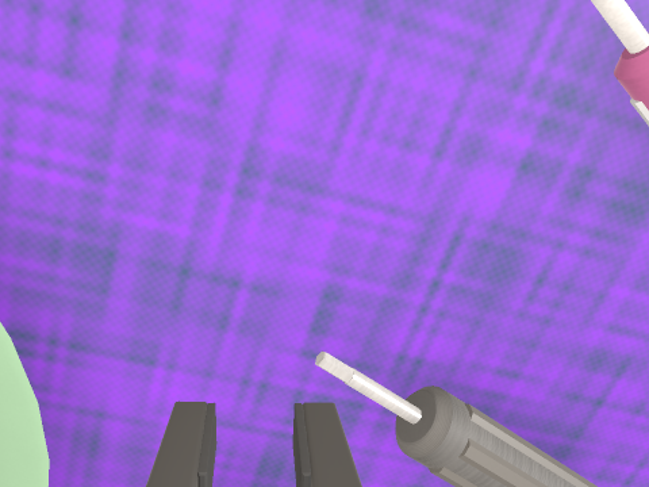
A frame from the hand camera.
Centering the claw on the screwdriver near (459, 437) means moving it 54 mm to the right and 18 mm down.
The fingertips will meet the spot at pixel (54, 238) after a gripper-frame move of 52 mm to the left, 33 mm up and 31 mm forward.
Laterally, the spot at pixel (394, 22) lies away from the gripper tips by 31 mm to the right.
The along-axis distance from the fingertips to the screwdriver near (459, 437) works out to 15 mm.
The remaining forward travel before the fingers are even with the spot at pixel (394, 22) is 32 mm.
